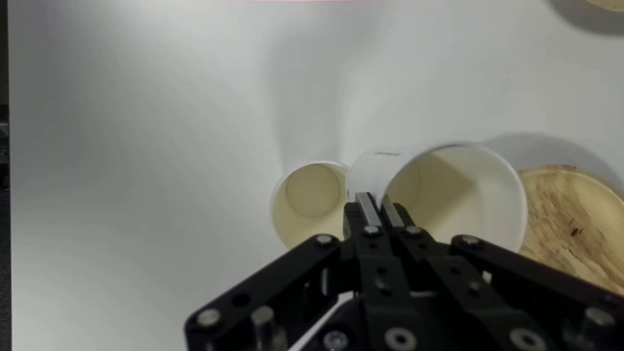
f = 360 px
- What's the depth of the point at (369, 83) in this frame?
- 13.7 inches.
- What is the distance between the camera and the white paper cup at pixel (497, 204)?
- Roughly 7.5 inches from the viewpoint.
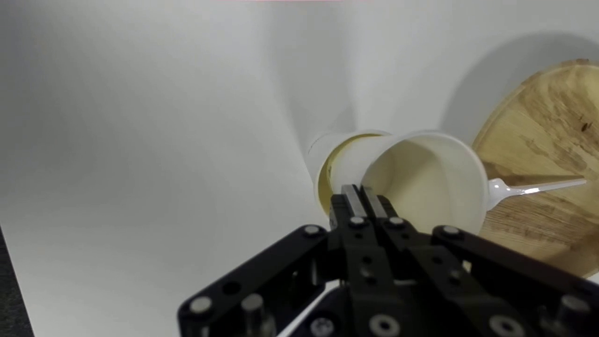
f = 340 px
- What's the depth of the point at (34, 87) in this frame?
- 10.6 inches.
- What is the distance between the camera and the plate at pixel (543, 121)?
- Roughly 14.2 inches from the viewpoint.
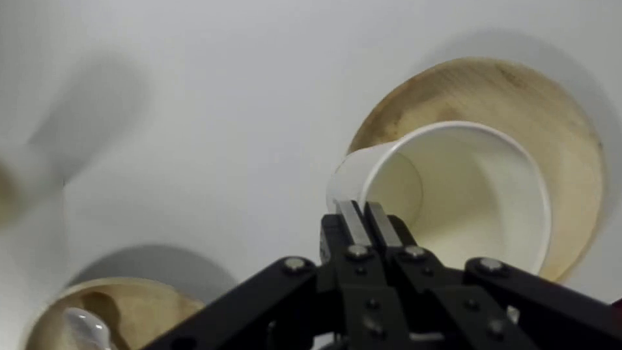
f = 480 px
- What's the depth of the point at (408, 32) in this frame?
- 17.9 inches.
- What is the distance between the camera and the white paper cup at pixel (454, 173)?
- Roughly 9.3 inches from the viewpoint.
